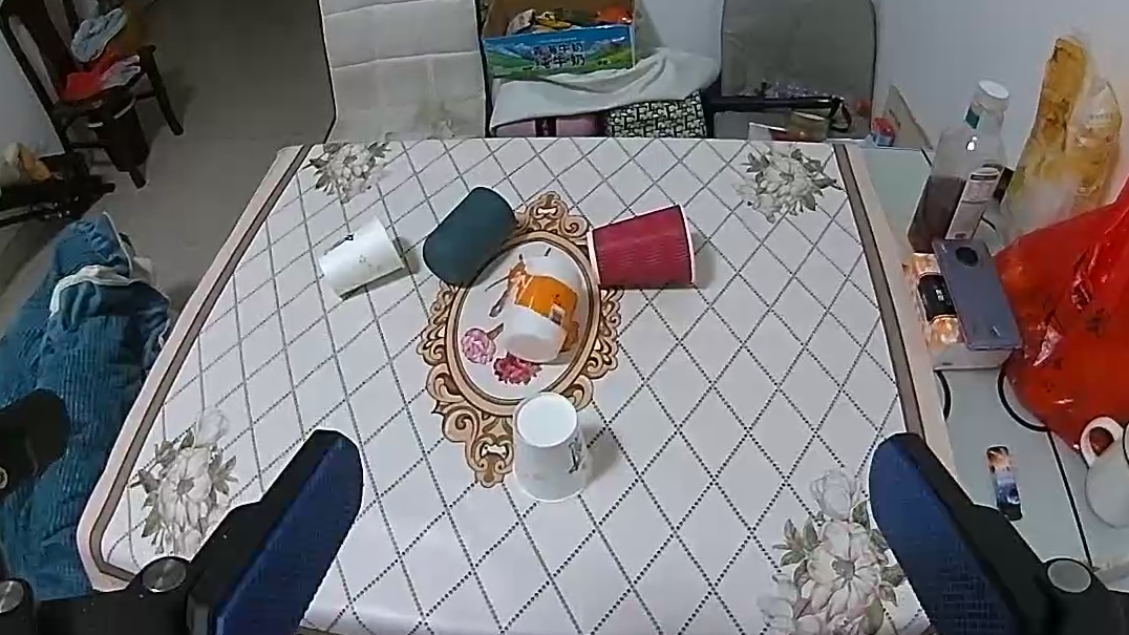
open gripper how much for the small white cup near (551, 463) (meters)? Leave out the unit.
0.058
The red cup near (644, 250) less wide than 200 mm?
Yes
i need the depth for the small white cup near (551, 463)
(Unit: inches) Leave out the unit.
20.5
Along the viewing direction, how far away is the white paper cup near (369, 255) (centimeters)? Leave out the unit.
71.4
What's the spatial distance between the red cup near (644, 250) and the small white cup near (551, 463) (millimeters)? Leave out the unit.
271
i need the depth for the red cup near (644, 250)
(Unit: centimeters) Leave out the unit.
70.4
